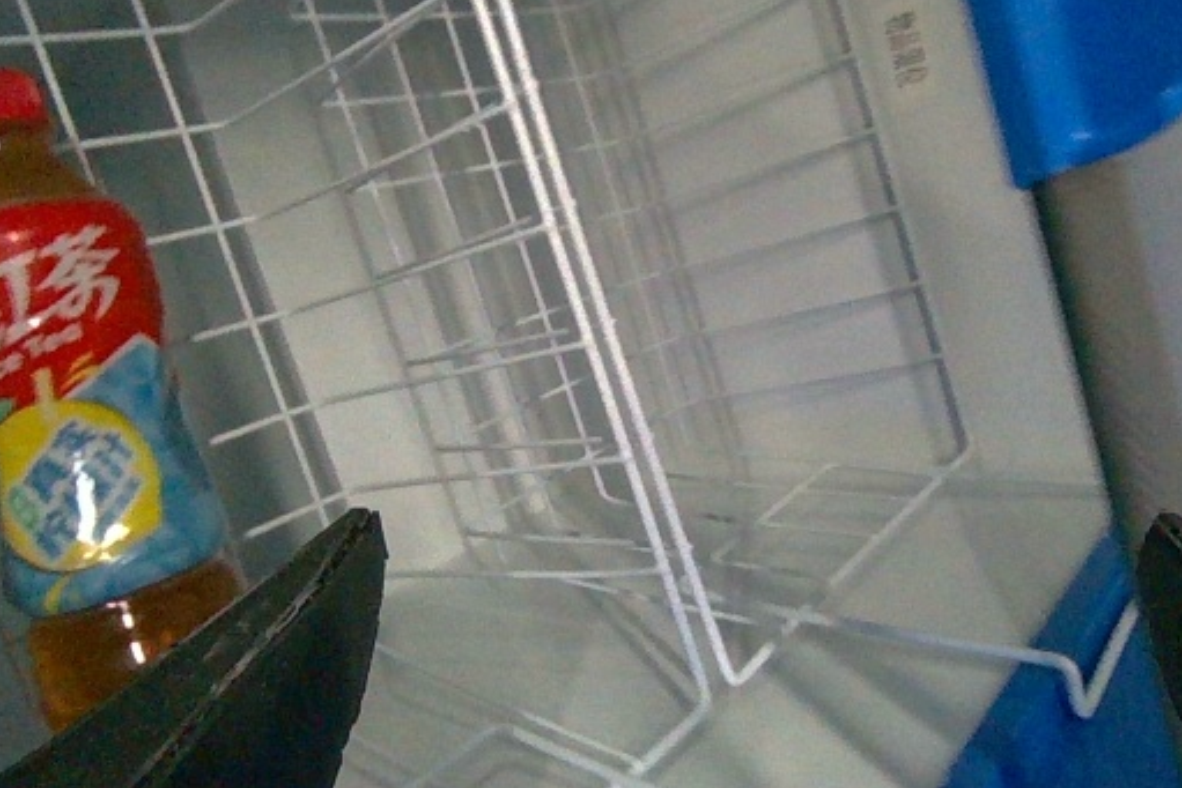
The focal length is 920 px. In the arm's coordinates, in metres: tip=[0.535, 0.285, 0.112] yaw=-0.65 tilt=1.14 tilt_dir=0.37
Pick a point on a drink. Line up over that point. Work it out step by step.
Drink: pixel (65, 398)
Spot straight below the gripper: (18, 614)
Offset right in the image: about -0.005 m (as if seen from straight overhead; perspective puts the point's pixel right of the landing spot)
Offset up in the image: about 0.058 m
Image right, in the arm's axes = (cos(yaw), sin(yaw)) = (cos(-0.65), sin(-0.65)) = (0.796, -0.605)
Image up, in the arm's axes = (-sin(yaw), cos(yaw)) = (0.605, 0.796)
Move = offset right * image right + offset up * image up = -0.005 * (0.796, -0.605) + 0.058 * (0.605, 0.796) = (0.031, 0.049) m
New position = tip + move = (0.535, 0.285) + (0.031, 0.049) = (0.566, 0.334) m
Distance to move = sqrt(0.031^2 + 0.049^2) = 0.058 m
Lined up already (within 0.02 m)? 0.058 >= 0.02, so no
